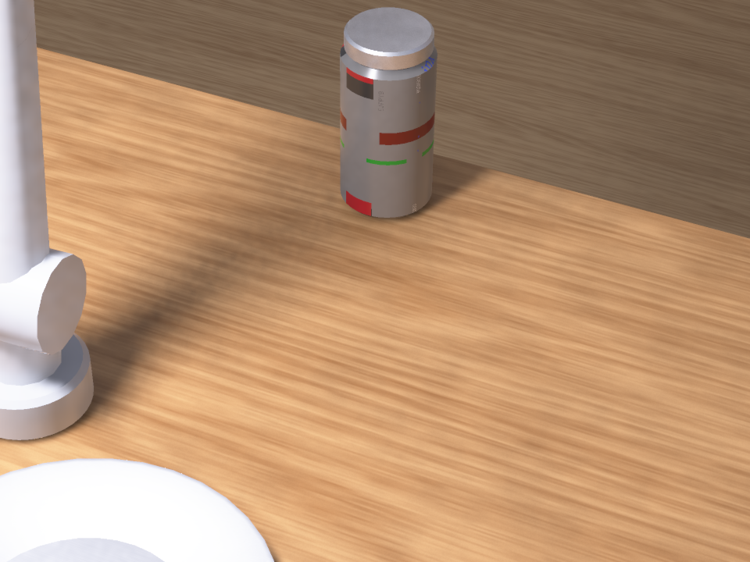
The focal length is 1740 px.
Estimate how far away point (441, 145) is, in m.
2.525
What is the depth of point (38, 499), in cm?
105.5
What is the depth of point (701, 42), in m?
2.747
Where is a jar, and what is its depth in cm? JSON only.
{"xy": [387, 112], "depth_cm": 122.4}
